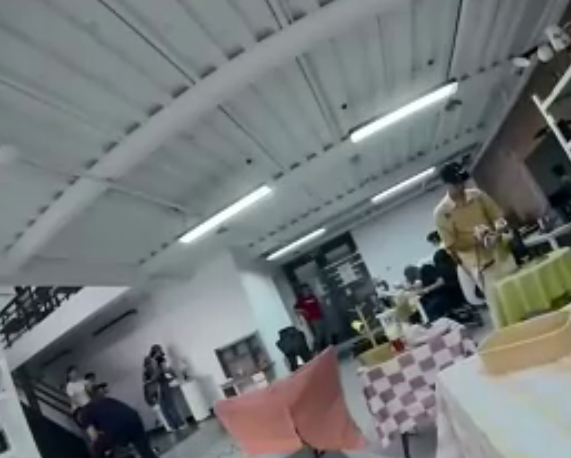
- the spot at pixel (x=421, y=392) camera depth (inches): 58
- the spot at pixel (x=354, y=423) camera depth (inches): 58
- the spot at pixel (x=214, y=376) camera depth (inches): 182
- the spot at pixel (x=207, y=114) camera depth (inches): 111
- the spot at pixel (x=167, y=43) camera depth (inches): 81
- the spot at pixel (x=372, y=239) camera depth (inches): 197
